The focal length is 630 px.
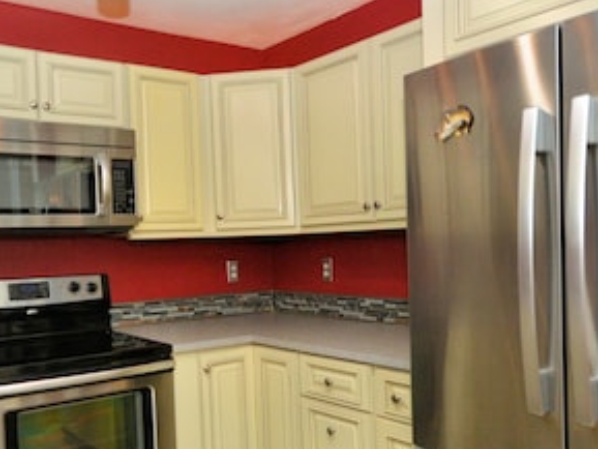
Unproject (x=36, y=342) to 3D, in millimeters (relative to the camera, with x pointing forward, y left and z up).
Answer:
(2376, 1071, -475)

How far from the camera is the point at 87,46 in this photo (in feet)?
9.24

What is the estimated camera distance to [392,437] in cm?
206

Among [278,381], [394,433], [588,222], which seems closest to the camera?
[588,222]

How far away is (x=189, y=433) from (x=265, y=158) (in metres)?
1.27

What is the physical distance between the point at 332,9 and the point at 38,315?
190cm

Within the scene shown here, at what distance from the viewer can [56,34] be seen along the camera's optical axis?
272 cm

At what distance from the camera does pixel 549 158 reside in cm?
145

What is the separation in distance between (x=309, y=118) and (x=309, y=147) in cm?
12

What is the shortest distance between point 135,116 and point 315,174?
81 centimetres

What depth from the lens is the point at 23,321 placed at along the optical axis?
96.4 inches

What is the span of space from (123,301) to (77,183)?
2.30 feet

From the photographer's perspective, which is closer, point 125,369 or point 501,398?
point 501,398

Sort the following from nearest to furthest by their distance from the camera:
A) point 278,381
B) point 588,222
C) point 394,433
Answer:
point 588,222
point 394,433
point 278,381

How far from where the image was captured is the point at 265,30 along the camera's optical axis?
326 cm

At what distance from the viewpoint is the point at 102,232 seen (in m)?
2.66

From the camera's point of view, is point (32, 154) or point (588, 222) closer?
point (588, 222)

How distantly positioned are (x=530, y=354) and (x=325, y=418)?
1.05m

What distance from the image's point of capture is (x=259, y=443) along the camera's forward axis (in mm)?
2560

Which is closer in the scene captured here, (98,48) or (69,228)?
(69,228)

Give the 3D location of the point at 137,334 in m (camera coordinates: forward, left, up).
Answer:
(2.60, 0.70, -0.47)

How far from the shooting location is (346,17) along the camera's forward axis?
10.2ft

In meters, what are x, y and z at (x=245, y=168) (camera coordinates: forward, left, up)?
(2.91, 0.26, 0.25)
